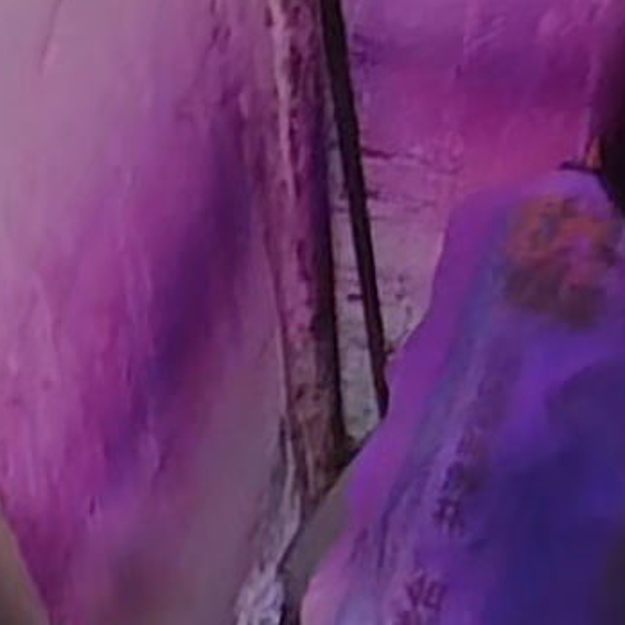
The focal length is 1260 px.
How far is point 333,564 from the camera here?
53.8cm

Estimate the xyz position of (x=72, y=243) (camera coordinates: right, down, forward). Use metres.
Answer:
(-0.090, -0.026, 0.476)

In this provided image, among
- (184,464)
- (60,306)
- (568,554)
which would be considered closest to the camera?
(60,306)

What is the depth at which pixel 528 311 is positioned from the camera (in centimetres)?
59.5

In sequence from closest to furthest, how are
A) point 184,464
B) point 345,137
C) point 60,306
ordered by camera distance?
point 60,306, point 184,464, point 345,137

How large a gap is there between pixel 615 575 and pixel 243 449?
33.4cm

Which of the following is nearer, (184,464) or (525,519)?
(525,519)

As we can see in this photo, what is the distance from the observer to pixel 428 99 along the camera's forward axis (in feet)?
2.398

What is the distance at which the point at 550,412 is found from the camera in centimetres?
56.1

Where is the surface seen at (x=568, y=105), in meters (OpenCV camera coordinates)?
(0.142, -0.115, 0.700)

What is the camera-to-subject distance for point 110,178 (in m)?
0.495

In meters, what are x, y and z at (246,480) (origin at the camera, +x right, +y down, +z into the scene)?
(-0.044, 0.112, 0.837)

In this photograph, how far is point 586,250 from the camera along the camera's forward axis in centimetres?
61.4

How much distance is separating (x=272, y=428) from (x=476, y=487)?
0.328 m

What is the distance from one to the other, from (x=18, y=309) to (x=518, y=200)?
31.1cm

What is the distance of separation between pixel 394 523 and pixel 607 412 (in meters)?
0.109

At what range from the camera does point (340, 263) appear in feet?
2.819

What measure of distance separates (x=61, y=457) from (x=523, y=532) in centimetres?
19.6

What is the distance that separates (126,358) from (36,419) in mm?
81

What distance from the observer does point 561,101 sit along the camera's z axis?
700 mm

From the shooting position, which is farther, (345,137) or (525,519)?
(345,137)

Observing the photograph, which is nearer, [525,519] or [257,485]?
[525,519]

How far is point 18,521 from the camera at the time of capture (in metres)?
0.485
